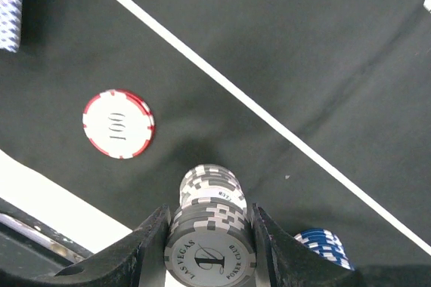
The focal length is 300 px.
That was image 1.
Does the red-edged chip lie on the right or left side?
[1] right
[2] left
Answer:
[2]
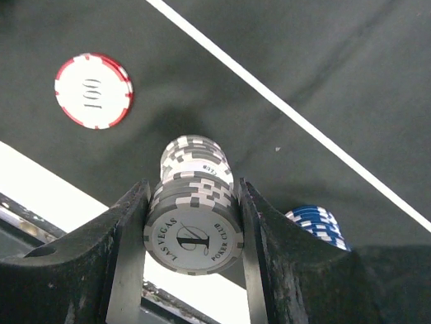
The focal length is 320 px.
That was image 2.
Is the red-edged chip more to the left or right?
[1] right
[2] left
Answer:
[2]
